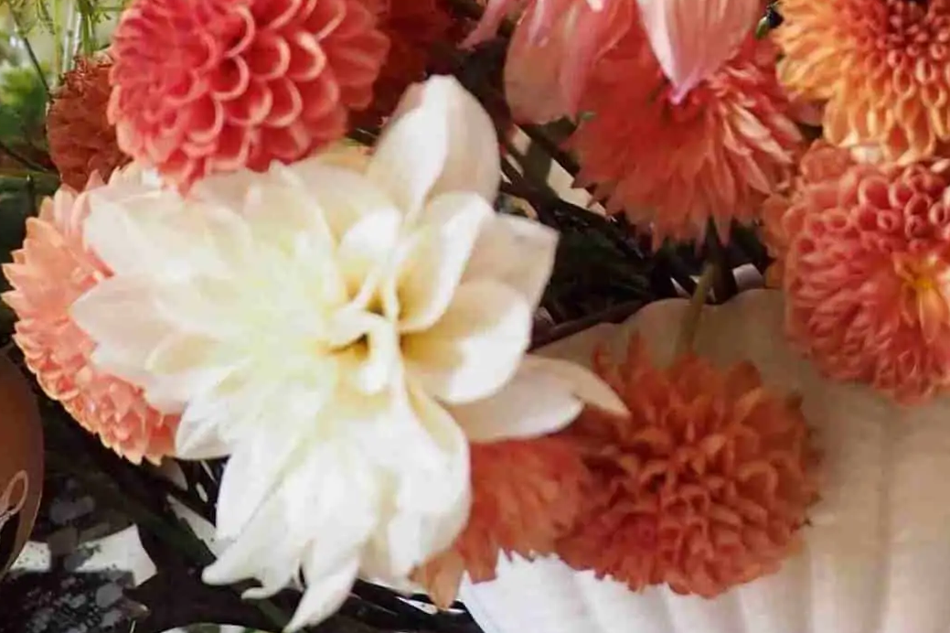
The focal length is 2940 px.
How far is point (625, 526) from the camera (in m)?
0.934
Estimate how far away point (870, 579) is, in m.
1.002
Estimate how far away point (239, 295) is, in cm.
88.6
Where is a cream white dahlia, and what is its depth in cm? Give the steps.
Position in the image: (338, 341)
Edges: (269, 589), (413, 88)
Span in pixels = sqrt((413 - 269)**2 + (589 - 88)**2) = 521 px
True span ~ 15.6 cm
Distance from the camera = focal length * true span / span in pixels = 2940 * 15.6 / 521 = 88.0 cm
